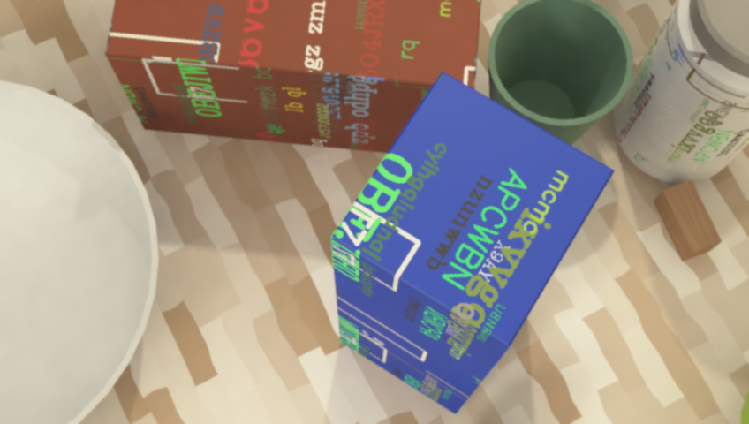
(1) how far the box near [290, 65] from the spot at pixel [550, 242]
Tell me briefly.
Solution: Just about 17.8 centimeters.
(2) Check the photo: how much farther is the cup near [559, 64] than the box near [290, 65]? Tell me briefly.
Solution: The cup near [559, 64] sits 8.0 centimeters further back.
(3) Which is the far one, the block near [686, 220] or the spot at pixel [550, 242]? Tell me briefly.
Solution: The block near [686, 220] is deeper.
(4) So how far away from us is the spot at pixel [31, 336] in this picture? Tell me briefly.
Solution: Maybe 52.8 centimeters.
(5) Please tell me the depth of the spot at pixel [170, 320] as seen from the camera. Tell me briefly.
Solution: 53.5 centimeters from the camera.
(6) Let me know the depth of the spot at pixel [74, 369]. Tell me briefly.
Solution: It's 51.4 centimeters away.
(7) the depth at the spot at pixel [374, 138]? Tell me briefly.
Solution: 54.4 centimeters, roughly.
